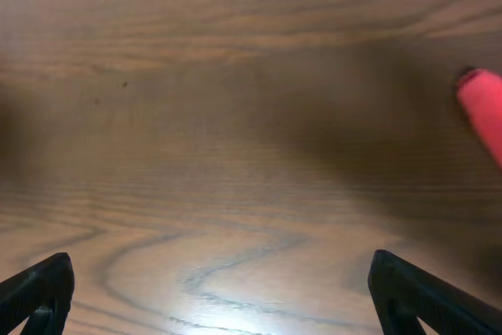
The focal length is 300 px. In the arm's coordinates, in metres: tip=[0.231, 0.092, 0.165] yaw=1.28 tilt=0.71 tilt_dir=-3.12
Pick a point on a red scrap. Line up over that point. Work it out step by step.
Red scrap: at (491, 115)
Spot straight below the gripper: (270, 254)
Gap right in the image ~ 0.176 m
Gap up in the image ~ 0.108 m
Image right, in the arm's axes = (cos(yaw), sin(yaw)) = (cos(1.28), sin(1.28)) = (0.287, 0.958)
Image up, in the arm's axes = (-sin(yaw), cos(yaw)) = (-0.958, 0.287)
Move = gap right * image right + gap up * image up = 0.176 * (0.287, 0.958) + 0.108 * (-0.958, 0.287) = (-0.053, 0.200) m
Target = tip + move = (0.231, 0.092) + (-0.053, 0.200) = (0.178, 0.292) m
Length of the move = sqrt((-0.053)**2 + 0.200**2) = 0.207 m
Lined up already (within 0.02 m)? 0.207 >= 0.02, so no
